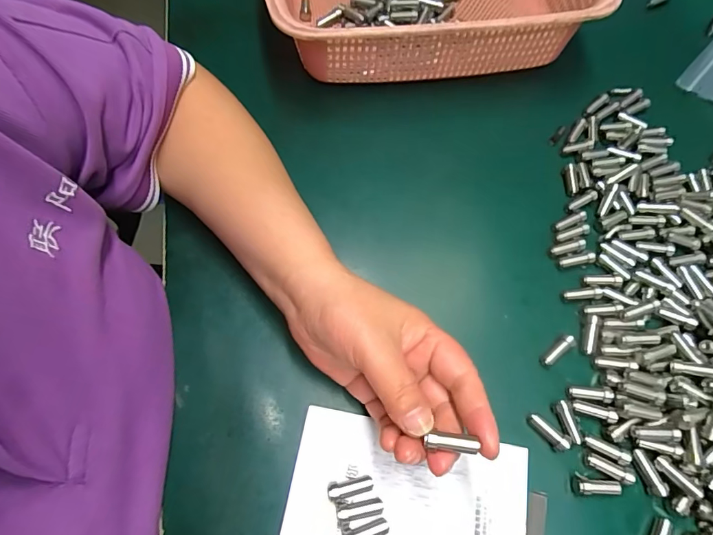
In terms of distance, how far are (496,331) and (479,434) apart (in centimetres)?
11.2

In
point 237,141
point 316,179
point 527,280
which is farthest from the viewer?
point 316,179

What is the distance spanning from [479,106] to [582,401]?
267mm

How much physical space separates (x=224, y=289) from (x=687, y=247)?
0.356m

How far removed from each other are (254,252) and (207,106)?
11.4 cm

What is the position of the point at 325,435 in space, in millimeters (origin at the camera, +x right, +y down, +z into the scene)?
(-20, 107, 281)

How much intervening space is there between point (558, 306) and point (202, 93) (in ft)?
0.989

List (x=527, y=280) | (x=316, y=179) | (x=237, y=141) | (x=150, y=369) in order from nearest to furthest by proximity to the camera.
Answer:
(x=150, y=369) < (x=237, y=141) < (x=527, y=280) < (x=316, y=179)

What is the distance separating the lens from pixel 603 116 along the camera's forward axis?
40.2cm

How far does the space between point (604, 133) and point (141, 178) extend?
385mm

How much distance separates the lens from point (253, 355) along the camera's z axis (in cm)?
30.7

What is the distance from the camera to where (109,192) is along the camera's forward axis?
29.9 centimetres

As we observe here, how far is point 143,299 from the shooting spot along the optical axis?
29.1cm

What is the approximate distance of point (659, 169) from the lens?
1.230 ft

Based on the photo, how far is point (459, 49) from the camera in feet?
1.264

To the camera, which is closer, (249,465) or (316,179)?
(249,465)

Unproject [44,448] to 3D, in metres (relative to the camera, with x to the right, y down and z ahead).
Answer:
(-0.150, 0.087, 0.213)

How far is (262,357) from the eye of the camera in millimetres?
306

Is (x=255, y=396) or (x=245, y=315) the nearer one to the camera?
(x=255, y=396)

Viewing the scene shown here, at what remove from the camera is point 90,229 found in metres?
0.253

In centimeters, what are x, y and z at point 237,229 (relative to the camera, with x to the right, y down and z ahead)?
(-7.7, -2.5, 28.7)

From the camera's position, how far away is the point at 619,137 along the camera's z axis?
390 millimetres

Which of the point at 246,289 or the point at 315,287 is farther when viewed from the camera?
the point at 246,289
